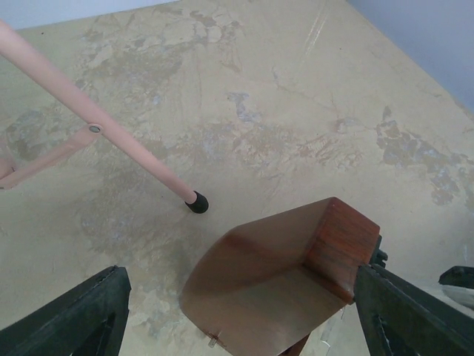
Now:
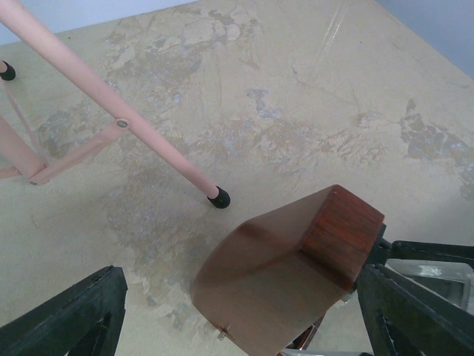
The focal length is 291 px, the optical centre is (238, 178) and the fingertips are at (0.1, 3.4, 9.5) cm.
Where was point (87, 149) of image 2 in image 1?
[58, 153]
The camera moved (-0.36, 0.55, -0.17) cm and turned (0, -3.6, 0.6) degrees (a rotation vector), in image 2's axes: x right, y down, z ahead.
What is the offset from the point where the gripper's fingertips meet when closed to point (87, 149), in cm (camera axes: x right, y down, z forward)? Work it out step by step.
In image 1: (58, 153)
Lens distortion: small
With the camera's turn undone = (58, 153) rotated by (0, 3.6, -0.6) degrees = (82, 156)
Disparity in y = 156 − 149 = 7 px, too small to triangulate
Estimated depth ≈ 21.2 cm
Right of the camera = (x − centre x) × depth / focal length = (87 − 238) × 21.2 / 291 = -11.0 cm
Down from the camera = (y − centre y) × depth / focal length = (149 − 178) × 21.2 / 291 = -2.1 cm
Offset = (right, down, depth) − fingertips = (-11.0, -2.1, 21.2) − (0.1, 3.4, 9.5) = (-11.1, -5.5, 11.7) cm
Would the fingertips close on that exact spot? no
